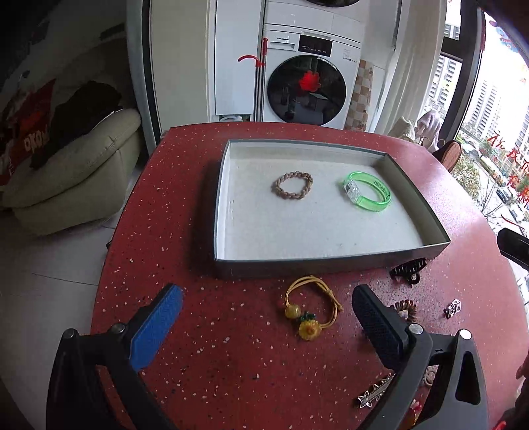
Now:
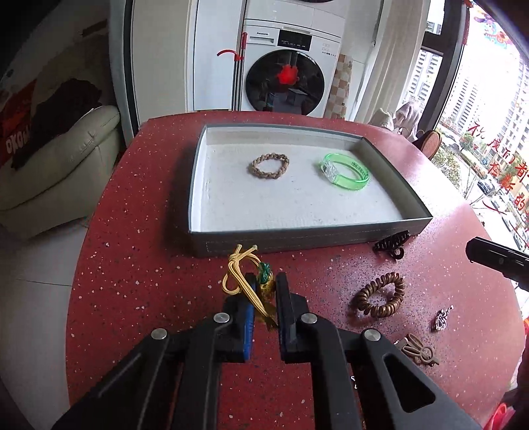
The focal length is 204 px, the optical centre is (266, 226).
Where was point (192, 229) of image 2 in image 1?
[217, 255]
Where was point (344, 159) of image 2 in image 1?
[367, 178]
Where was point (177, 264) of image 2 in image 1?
[201, 285]
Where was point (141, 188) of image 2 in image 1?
[164, 204]
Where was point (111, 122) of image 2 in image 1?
[132, 126]
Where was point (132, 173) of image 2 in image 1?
[155, 186]
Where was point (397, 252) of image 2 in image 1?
[414, 277]
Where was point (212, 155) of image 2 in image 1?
[236, 172]
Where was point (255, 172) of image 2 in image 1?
[279, 192]
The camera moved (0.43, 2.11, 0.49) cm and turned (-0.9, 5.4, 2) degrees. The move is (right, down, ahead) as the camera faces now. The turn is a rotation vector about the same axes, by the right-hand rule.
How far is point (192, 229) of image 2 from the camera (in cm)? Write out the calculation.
In image 1: (217, 255)
Lens distortion: small
Without the rotation = (217, 255) rotated by (0.9, -5.4, -2) degrees = (197, 255)
Shift in y = 255 − 229 = 26 px
Pixels from centre = 255 − 226 = 29 px
Depth = (focal length × move down − pixels from centre × move ahead) ÷ shift = (204 × 2.11 − 29 × 0.49) ÷ 26 = (430.44 − 14.21) ÷ 26 = 416.23 ÷ 26 = 16.0 cm
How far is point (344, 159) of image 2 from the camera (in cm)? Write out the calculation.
In image 1: (367, 178)
Lens distortion: too large to triangulate
Estimated depth ≈ 30.3 cm
